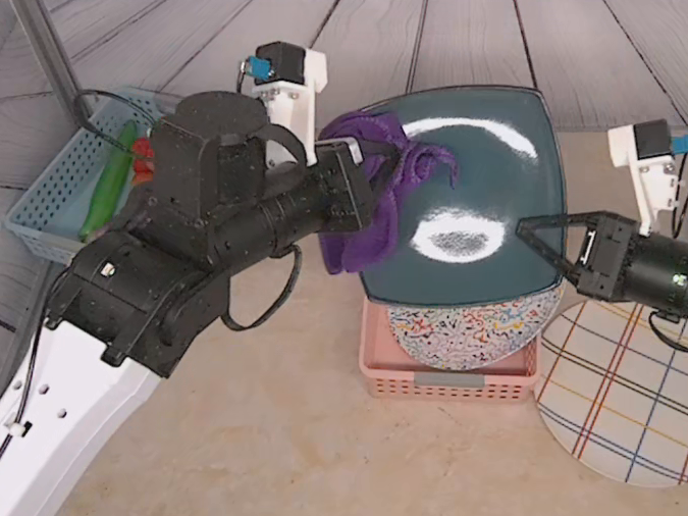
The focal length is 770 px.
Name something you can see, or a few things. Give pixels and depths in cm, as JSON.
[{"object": "pink perforated plastic basket", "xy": [386, 366], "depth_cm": 97.0}]
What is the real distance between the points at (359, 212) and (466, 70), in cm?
66.9
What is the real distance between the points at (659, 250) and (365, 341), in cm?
42.2
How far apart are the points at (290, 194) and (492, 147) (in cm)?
19.5
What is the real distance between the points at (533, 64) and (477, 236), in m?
0.58
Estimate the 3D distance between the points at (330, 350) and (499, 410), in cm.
22.5
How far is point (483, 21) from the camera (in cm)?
112.2
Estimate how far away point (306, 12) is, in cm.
110.2
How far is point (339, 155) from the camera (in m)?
0.55
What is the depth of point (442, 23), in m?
1.12
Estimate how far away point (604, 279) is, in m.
0.57
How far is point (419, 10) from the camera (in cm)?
110.5
